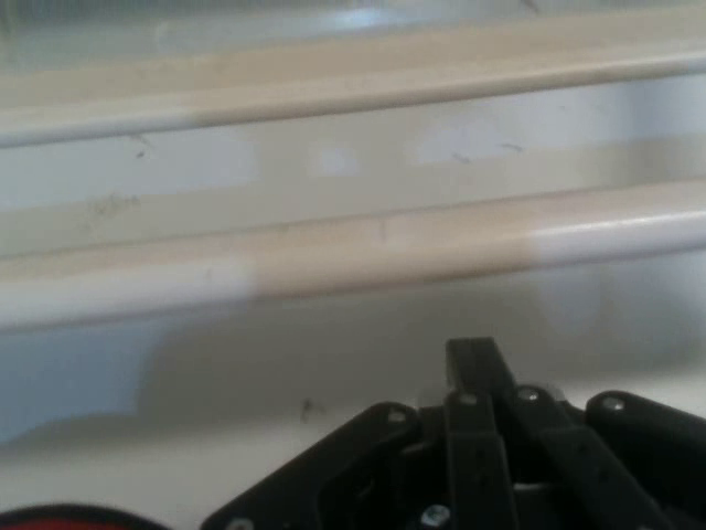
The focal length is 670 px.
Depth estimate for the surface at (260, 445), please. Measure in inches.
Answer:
11.5 in
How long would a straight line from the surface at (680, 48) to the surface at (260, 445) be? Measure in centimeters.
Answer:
22.4 cm
